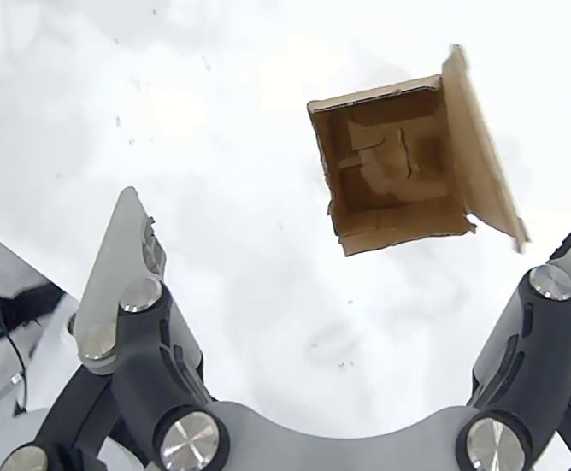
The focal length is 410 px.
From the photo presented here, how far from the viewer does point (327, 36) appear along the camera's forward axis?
11.72 inches

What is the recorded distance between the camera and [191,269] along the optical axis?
0.370 meters

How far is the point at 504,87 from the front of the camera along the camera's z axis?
27.0cm

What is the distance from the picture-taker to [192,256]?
1.206ft

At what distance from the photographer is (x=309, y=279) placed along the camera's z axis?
34.4 cm

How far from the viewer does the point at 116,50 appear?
34.6cm

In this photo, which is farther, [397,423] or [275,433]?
[397,423]

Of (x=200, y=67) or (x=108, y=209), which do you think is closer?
(x=200, y=67)

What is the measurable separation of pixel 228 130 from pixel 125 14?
0.427 ft

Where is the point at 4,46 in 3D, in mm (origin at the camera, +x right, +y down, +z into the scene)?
(-249, -164, 373)

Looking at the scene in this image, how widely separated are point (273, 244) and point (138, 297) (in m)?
0.250

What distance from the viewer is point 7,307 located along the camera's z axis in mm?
1076

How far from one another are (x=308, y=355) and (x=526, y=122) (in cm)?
25.4

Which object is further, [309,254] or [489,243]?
[309,254]

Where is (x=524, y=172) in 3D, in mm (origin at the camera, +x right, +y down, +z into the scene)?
(173, -42, 280)

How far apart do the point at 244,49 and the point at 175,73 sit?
0.061 metres

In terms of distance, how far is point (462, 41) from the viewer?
27.1 centimetres
